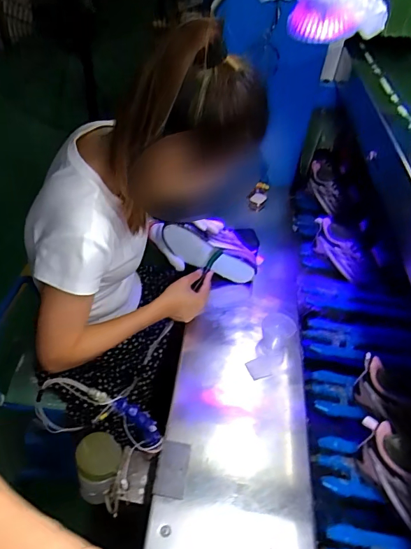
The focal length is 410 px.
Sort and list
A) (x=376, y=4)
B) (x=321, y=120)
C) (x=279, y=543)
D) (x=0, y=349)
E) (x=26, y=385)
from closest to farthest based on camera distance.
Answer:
(x=376, y=4), (x=279, y=543), (x=26, y=385), (x=321, y=120), (x=0, y=349)

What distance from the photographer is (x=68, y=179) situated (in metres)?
0.60

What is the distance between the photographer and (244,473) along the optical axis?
627mm

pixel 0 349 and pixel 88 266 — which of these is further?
pixel 0 349

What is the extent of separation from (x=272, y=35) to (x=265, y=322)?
59.0 cm

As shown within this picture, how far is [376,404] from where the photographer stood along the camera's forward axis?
0.71 m

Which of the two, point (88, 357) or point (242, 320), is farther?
point (242, 320)

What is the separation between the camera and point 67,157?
62.1 cm

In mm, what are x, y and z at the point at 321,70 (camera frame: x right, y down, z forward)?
(256, -451, 947)

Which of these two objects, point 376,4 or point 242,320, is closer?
point 376,4

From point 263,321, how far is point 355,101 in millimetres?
572

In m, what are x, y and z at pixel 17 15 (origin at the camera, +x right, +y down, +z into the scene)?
(-0.571, -0.781, 1.218)

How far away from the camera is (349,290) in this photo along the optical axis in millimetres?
948

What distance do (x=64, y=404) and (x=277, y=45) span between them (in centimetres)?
91.6

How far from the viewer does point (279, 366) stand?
75.4 centimetres

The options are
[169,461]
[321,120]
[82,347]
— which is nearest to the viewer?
[169,461]

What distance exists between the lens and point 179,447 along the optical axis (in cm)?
63.2

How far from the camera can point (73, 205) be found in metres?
0.59

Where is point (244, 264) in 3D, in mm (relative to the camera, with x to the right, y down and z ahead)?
(81, -19, 873)

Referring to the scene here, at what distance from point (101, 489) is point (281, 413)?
32.8cm

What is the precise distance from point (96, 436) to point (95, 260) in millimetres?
291

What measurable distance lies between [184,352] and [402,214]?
53.9 centimetres

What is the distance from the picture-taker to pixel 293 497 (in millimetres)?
606
